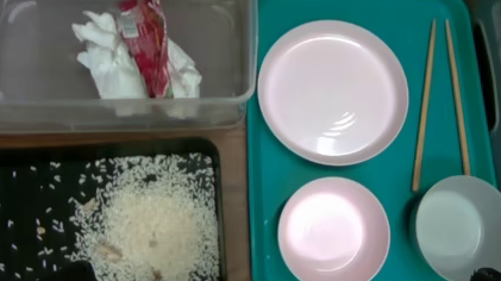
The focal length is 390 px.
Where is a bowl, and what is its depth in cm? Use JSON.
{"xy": [334, 222], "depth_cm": 45.1}
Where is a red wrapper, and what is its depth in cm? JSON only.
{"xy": [142, 18], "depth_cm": 44.0}
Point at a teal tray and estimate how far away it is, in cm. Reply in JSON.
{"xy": [393, 8], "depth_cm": 52.9}
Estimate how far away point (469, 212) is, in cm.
47.4
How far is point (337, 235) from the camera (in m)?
0.449
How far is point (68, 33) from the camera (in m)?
0.466
